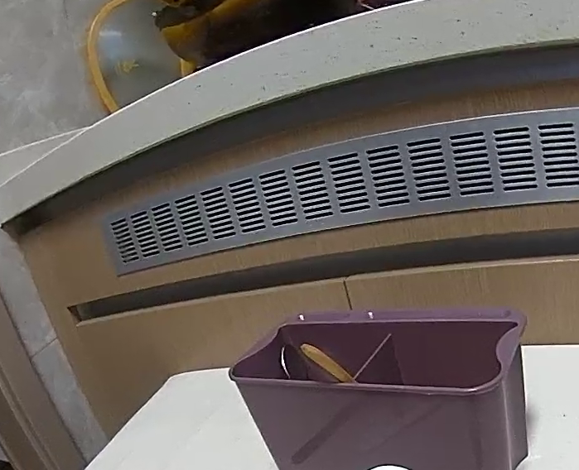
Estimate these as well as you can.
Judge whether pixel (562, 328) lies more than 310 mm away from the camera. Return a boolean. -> True
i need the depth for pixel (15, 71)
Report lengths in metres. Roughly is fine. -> About 0.74 m
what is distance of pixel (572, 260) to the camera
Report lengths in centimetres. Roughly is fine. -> About 39 cm
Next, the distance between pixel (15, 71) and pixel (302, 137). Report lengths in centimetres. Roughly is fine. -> About 58 cm
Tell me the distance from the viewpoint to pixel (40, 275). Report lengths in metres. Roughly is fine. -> About 0.72 m
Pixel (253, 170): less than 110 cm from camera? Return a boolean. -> True
